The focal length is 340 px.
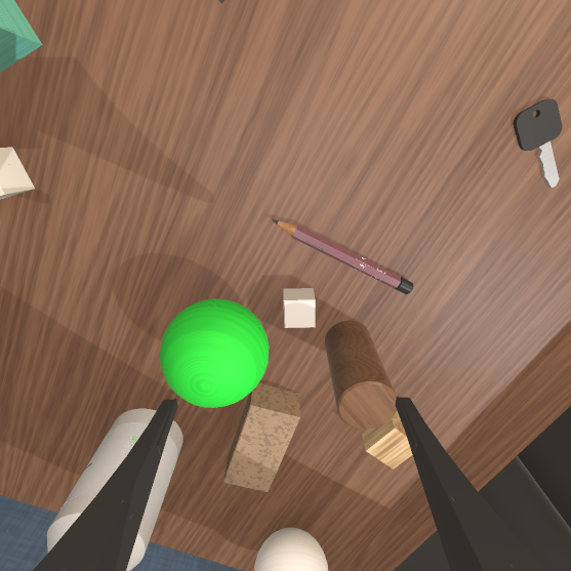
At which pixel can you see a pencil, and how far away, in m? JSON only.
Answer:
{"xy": [347, 256], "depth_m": 0.219}

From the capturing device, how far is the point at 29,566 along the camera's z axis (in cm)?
44.1

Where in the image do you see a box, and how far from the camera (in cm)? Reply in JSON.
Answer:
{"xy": [262, 437], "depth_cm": 25.3}

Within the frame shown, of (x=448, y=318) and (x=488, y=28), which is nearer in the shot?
(x=488, y=28)

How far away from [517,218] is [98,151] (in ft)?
0.853

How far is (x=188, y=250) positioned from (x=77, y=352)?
0.397 ft

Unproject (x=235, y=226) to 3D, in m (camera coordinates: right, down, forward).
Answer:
(-0.032, -0.038, 0.220)

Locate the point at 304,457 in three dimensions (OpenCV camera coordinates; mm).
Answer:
(17, 149, 298)

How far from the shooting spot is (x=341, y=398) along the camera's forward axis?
18.6 cm

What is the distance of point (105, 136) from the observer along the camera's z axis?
20.0cm

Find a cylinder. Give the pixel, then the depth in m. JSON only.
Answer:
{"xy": [359, 376], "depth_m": 0.188}

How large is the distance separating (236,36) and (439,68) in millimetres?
110

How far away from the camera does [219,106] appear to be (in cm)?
19.3

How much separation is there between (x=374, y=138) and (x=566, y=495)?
0.589 meters

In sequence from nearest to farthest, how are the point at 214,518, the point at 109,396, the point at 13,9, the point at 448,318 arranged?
1. the point at 13,9
2. the point at 448,318
3. the point at 109,396
4. the point at 214,518

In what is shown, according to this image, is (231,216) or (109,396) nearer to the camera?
(231,216)

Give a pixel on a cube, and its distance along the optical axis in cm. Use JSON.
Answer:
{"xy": [299, 308], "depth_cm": 22.0}

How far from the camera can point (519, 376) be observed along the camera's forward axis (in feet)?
0.868

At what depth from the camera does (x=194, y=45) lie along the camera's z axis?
7.18 inches

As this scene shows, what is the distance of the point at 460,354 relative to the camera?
0.842 feet

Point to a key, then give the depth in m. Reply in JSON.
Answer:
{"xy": [540, 134], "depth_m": 0.196}

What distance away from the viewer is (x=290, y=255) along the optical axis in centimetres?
22.7

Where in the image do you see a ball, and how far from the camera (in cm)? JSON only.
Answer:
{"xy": [214, 353], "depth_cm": 18.5}
